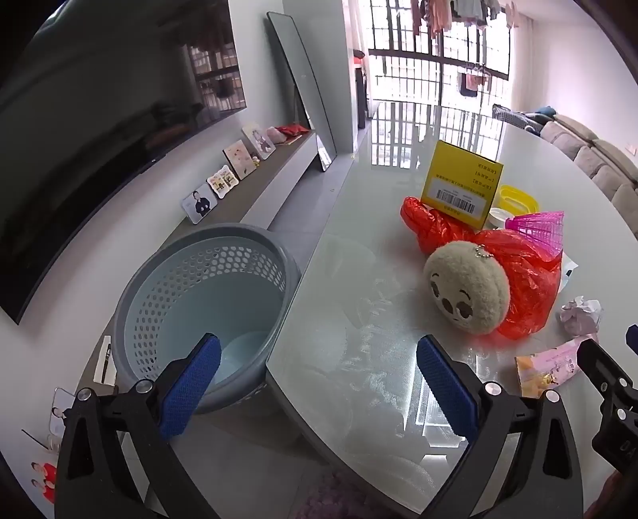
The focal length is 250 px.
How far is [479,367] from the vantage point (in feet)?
0.48

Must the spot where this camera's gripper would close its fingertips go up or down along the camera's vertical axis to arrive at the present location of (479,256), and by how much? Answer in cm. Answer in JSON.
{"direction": "up", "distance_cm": 4.2}

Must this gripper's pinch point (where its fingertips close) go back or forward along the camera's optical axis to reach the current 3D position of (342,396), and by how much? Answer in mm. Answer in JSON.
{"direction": "forward", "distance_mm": 20}

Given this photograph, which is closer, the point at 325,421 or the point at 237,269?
the point at 325,421

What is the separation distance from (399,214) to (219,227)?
25.6 cm

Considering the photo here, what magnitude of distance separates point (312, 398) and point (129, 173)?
2.894ft

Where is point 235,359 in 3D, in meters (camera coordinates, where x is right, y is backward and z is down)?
(-0.168, -0.453, 0.187)

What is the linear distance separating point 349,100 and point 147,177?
188.9 cm

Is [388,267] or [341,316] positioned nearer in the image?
[341,316]

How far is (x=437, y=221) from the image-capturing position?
193mm

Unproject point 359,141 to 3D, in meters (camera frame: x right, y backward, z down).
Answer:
(0.458, -2.494, -1.425)

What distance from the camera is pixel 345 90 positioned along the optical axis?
1.80 meters

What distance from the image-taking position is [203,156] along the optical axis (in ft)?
3.36

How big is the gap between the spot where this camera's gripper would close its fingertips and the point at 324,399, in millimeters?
59

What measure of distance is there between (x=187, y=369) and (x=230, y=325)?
422 millimetres

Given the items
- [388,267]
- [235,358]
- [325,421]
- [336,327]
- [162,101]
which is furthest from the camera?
[162,101]

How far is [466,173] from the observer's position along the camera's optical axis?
16.9 centimetres

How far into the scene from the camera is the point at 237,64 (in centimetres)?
93.8

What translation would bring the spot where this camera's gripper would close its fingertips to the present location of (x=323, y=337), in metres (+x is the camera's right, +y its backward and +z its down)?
(0.004, -0.054, 0.019)

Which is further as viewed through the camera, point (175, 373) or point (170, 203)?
point (170, 203)

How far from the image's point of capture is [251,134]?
126.0 cm

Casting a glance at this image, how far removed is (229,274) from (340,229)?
0.23 m

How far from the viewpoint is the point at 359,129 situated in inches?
106.27

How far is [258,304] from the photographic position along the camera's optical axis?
1.449ft

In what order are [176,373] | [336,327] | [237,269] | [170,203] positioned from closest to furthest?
1. [176,373]
2. [336,327]
3. [237,269]
4. [170,203]

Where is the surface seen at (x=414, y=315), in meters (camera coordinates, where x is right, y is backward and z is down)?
(0.078, -0.189, 0.039)

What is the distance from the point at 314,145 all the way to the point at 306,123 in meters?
0.24
